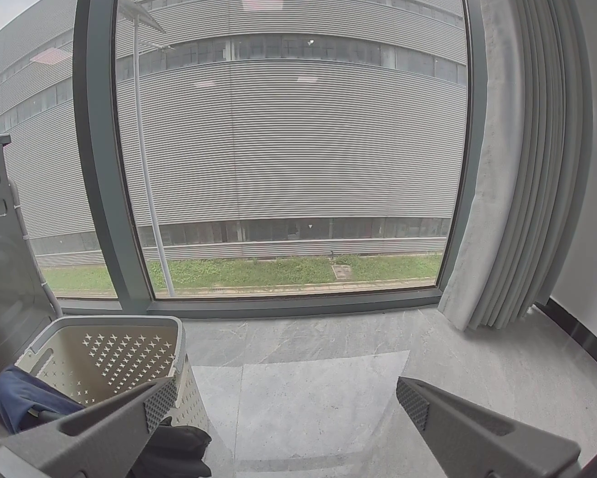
measured depth of the surface at (277, 64):
73 cm.
camera distance difference the surface at (454, 285) vs the surface at (223, 77):
17 cm.
distance between the surface at (269, 346) and the surface at (187, 431):
57 cm.
which nearer the surface at (187, 431) vs the surface at (182, 235):
The surface at (187, 431).
camera range to the surface at (465, 186):
94 cm.
